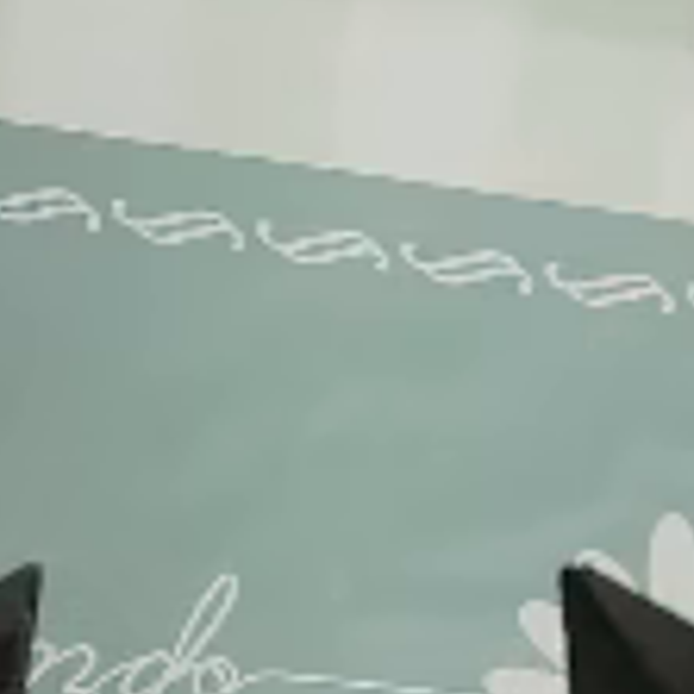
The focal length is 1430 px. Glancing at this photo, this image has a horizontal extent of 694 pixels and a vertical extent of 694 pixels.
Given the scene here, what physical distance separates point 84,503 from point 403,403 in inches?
3.42

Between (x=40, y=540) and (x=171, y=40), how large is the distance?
134 mm

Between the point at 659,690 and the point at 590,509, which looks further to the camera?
the point at 590,509

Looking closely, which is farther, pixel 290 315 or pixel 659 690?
pixel 290 315

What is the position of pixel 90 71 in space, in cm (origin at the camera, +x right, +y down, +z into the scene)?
(-6.2, -6.6, 34.3)

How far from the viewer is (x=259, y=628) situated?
1.256 ft

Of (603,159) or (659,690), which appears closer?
(659,690)

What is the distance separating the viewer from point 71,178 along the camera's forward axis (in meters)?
0.35

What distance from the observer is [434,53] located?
1.132 ft

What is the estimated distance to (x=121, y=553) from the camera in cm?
37.5

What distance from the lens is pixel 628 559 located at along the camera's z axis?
0.39 metres

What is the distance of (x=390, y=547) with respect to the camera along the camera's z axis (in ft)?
1.24

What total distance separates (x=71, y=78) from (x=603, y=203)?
5.28 inches

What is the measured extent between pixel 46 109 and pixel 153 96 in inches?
1.03

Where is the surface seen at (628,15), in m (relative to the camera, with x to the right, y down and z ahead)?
(0.067, -0.080, 0.346)

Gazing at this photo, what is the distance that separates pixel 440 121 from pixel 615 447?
3.82 inches

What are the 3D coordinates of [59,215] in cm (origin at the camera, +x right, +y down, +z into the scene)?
(-7.2, -3.3, 35.3)

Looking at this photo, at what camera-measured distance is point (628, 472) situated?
0.38 meters

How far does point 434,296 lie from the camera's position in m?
0.36

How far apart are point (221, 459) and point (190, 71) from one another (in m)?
0.10

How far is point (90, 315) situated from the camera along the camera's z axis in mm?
360
